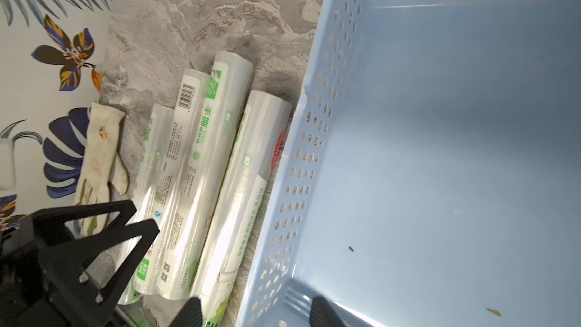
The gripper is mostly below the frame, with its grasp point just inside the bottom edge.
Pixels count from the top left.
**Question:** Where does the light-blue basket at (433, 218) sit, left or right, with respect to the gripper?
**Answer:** Right

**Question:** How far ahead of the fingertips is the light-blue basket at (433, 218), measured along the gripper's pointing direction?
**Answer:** 102 mm

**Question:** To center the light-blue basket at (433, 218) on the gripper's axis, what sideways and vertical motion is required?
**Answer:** Right 148 mm and down 29 mm

